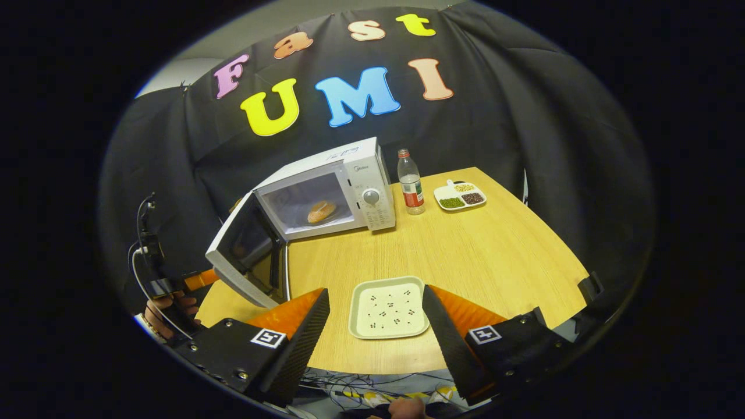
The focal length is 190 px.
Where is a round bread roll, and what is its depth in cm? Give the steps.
Position in the image: (321, 211)
Edges: (307, 220), (333, 203)
Size in the image = sqrt((333 - 307)^2 + (220 - 203)^2) = 31 px
Physical size ≈ 10.6 cm
Depth = focal length * physical size / size in the image = 190 * 10.6 / 31 = 65.0 cm
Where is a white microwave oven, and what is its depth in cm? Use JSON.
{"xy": [372, 174], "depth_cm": 44.3}
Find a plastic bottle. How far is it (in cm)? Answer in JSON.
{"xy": [410, 183], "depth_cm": 52.5}
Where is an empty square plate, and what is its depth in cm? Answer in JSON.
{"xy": [389, 306], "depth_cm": 32.3}
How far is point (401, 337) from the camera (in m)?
0.254
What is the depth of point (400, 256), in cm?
44.2
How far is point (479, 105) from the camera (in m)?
0.619
